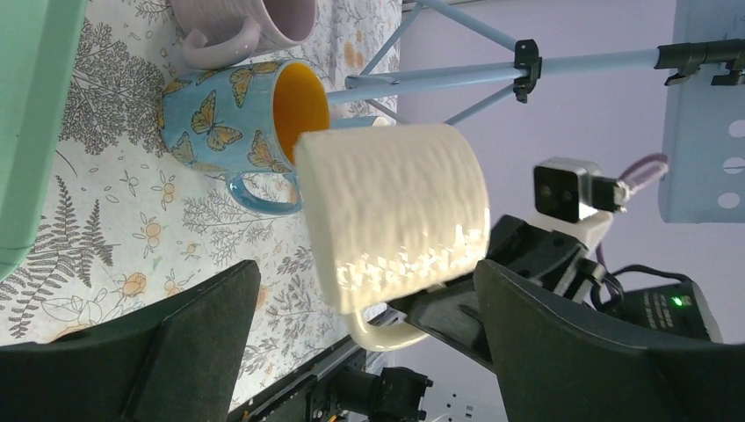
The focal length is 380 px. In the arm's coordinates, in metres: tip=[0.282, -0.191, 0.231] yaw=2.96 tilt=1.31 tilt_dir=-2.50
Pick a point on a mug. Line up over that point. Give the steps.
Mug: at (236, 30)
Going straight down, the gripper lands at: (37, 234)
Error right in the picture ≈ 0.113 m
Error up in the picture ≈ 0.154 m
Picture right, in the arm's axes = (cos(yaw), sin(yaw)) = (cos(2.96), sin(2.96)) = (-0.984, 0.181)
Picture up, in the arm's axes = (-sin(yaw), cos(yaw)) = (-0.181, -0.984)
Move = error right × picture right + error up × picture up = 0.113 × (-0.984, 0.181) + 0.154 × (-0.181, -0.984) = (-0.139, -0.131) m
Target = tip + move = (0.282, -0.191) + (-0.139, -0.131) = (0.143, -0.322) m
Distance to move = √((-0.139)² + (-0.131)²) = 0.191 m
Already lined up (within 0.02 m)? 0.191 ≥ 0.02, so no
